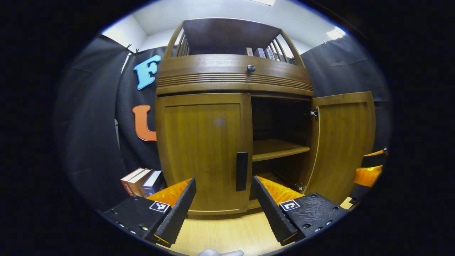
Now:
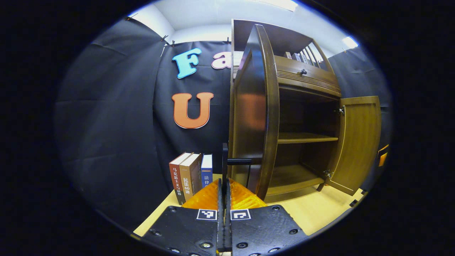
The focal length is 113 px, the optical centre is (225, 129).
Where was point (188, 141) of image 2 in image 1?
[151, 153]
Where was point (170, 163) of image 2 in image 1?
[121, 180]
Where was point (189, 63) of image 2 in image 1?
[149, 72]
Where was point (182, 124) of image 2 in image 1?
[144, 137]
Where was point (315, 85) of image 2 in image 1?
[272, 85]
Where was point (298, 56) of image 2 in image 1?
[262, 50]
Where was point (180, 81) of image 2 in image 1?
[139, 92]
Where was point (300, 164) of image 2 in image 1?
[271, 173]
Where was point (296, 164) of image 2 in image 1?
[266, 173]
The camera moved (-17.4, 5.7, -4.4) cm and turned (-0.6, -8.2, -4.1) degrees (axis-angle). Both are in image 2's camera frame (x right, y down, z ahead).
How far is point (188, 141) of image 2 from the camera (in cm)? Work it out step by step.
Same point in image 1: (151, 153)
Lens distortion: too large to triangulate
Depth by eye ≈ 79.4 cm
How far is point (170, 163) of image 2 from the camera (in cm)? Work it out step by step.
Same point in image 1: (121, 180)
Lens distortion: too large to triangulate
Depth by eye ≈ 34.7 cm
